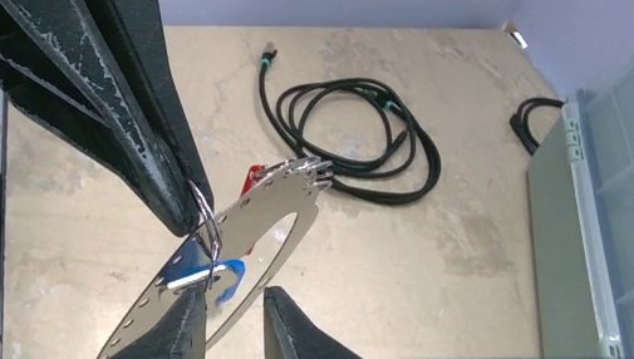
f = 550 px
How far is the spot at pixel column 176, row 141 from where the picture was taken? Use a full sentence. The camera sees the spot at pixel column 176, row 141 at a depth of 14.2 centimetres.
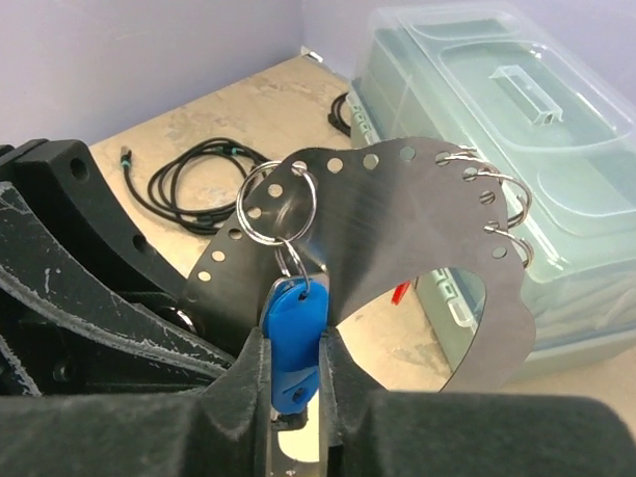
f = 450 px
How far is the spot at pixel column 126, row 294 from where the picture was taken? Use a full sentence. The camera sees the spot at pixel column 126, row 294 at a depth of 14.9 centimetres.
